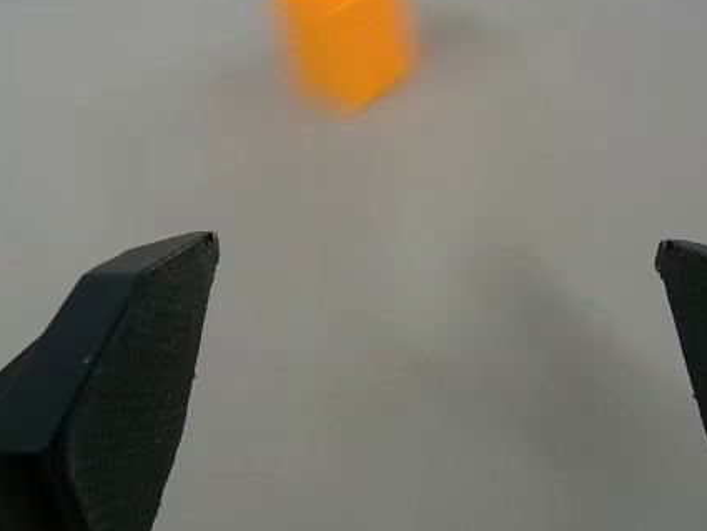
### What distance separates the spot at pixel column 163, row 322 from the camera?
approx. 8.1 centimetres

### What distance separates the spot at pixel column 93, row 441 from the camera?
approx. 6.4 centimetres

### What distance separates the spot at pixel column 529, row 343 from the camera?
approx. 12.0 centimetres

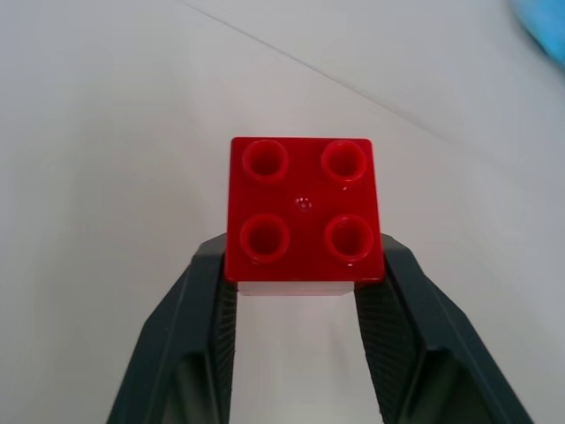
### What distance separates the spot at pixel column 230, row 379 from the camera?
approx. 7.9 centimetres

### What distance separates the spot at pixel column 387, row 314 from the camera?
approx. 6.9 centimetres

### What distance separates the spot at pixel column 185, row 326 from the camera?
approx. 6.0 centimetres

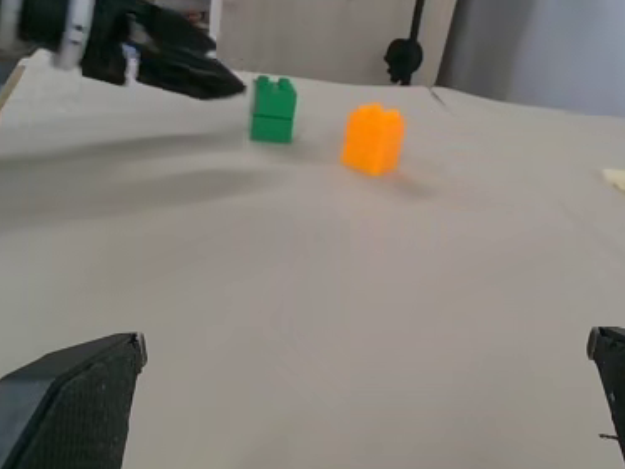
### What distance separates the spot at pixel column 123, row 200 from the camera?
approx. 37.7 centimetres

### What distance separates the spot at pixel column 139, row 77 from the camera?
approx. 44.7 centimetres

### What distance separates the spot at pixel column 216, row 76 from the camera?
approx. 47.2 centimetres

